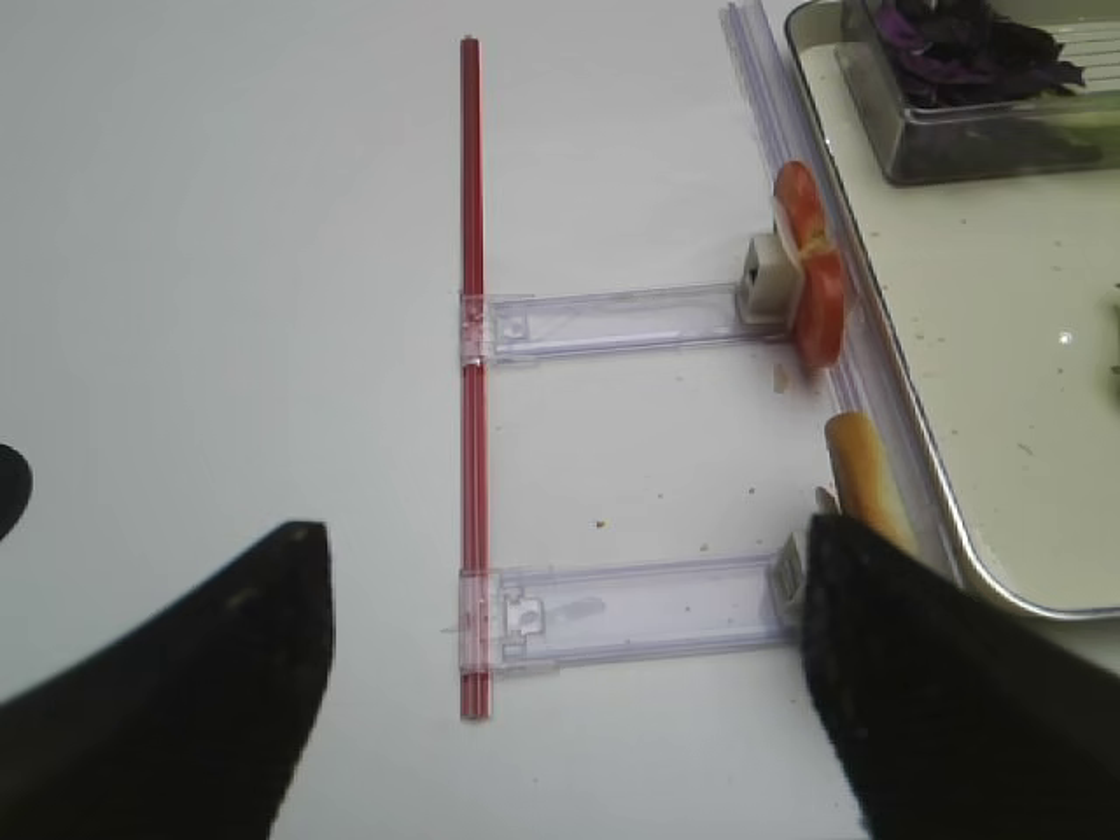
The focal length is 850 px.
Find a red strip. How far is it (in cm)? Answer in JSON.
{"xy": [476, 503], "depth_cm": 36.0}
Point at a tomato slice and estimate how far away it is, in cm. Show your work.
Location: (818, 322)
Endpoints: (817, 368), (821, 255)
Size in pixels = √((821 - 817)² + (368 - 255)²) = 113 px
True size ≈ 4.7 cm
Distance from the camera = focal length · true size / size in pixels = 850 · 4.7 / 113 = 35.4 cm
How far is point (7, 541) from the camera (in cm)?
35.9
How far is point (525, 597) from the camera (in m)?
0.34
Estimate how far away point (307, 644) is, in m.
0.11
